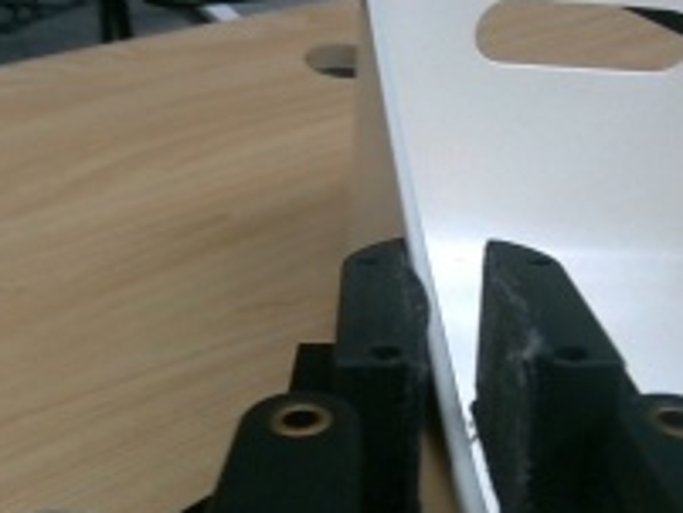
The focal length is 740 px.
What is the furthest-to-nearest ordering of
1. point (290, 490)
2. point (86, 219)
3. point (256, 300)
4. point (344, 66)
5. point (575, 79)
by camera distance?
1. point (344, 66)
2. point (86, 219)
3. point (256, 300)
4. point (575, 79)
5. point (290, 490)

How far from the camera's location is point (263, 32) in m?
0.493

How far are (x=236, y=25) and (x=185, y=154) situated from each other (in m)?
0.155

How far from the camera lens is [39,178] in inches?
13.99

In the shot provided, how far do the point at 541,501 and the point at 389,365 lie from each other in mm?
22

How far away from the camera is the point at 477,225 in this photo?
30.7 cm

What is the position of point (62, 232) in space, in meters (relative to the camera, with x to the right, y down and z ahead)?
(-0.121, -0.010, 0.326)

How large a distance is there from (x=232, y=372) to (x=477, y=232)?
0.382 ft

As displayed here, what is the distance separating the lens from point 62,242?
12.61 inches

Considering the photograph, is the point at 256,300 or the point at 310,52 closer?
the point at 256,300

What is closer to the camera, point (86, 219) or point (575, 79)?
point (575, 79)

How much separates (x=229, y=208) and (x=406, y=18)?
0.130 metres

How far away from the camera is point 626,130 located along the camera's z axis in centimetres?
28.7

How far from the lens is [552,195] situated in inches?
11.84

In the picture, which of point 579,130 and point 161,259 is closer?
point 579,130

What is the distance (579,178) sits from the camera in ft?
0.977

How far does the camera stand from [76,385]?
262 millimetres

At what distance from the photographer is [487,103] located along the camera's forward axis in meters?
0.280

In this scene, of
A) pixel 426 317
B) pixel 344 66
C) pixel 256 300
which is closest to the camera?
pixel 426 317

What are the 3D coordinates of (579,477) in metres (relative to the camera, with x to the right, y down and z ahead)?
(0.025, 0.023, 0.076)

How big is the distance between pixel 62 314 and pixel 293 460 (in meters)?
0.246

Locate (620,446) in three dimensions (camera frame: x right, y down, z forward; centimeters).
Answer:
(2.6, 1.8, 6.8)

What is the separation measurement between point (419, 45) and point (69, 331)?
16.7 centimetres
